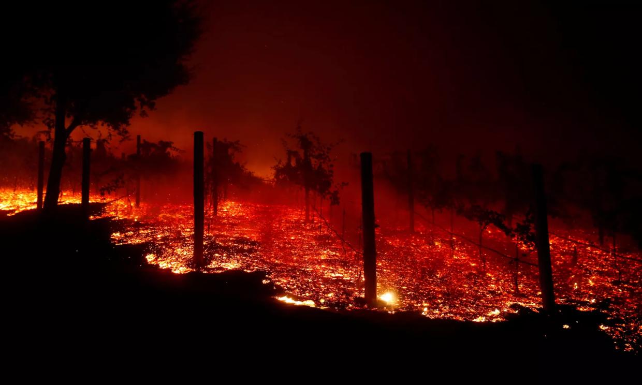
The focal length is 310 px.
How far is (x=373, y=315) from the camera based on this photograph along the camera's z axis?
19.0 feet

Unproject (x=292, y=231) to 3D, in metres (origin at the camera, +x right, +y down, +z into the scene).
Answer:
(-1.44, 1.99, 15.85)

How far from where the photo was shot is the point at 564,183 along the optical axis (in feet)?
73.2

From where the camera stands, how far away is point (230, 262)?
31.7 ft

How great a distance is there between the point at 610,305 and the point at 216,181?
17.6 m

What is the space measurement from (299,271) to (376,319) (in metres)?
4.21

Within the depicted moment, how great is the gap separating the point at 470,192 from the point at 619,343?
16436mm

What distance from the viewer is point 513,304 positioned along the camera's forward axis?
295 inches

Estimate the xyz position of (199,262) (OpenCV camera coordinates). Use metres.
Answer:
(-3.41, 1.95, 8.70)

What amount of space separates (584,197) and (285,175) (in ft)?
62.7

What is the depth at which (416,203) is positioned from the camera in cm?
3045

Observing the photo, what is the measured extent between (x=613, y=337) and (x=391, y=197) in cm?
2561

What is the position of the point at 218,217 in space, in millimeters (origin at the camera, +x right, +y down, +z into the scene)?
(-6052, 1479, 18297)

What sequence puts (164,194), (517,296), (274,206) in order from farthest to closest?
1. (164,194)
2. (274,206)
3. (517,296)

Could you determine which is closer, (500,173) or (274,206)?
(500,173)

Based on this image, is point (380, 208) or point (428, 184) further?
point (380, 208)

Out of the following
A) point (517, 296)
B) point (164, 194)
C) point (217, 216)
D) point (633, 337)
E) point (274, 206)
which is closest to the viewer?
point (633, 337)

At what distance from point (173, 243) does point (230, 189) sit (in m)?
23.6

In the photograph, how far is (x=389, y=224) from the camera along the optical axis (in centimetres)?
2089

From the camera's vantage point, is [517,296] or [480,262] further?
[480,262]

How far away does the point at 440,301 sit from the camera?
24.7ft

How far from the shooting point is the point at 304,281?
831 centimetres

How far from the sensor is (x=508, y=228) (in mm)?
8664
